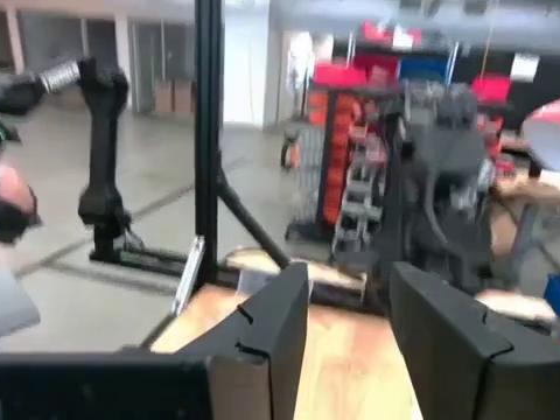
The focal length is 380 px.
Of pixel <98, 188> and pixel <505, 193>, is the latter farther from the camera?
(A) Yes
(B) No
A
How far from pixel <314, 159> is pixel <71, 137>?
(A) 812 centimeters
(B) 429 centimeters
B
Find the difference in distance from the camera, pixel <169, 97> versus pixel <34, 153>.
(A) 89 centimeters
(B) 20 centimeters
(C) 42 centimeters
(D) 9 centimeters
A
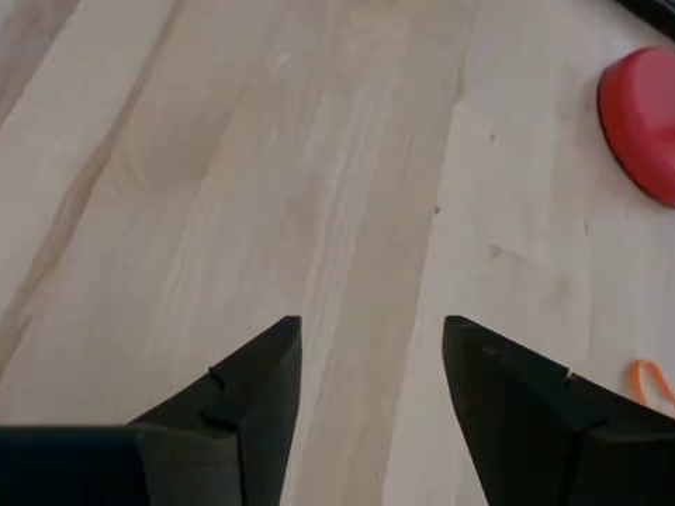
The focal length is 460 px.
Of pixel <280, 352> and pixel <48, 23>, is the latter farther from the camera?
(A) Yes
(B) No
A
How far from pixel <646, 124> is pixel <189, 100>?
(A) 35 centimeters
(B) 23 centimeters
A
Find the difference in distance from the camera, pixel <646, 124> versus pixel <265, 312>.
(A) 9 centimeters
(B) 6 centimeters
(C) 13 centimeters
C
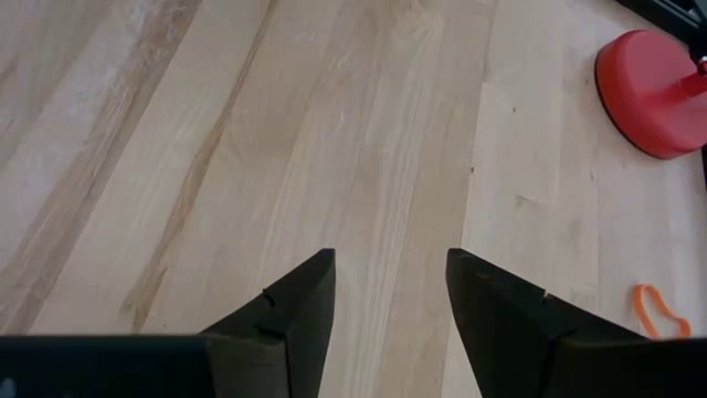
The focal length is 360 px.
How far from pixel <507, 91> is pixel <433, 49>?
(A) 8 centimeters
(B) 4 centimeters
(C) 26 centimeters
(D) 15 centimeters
A
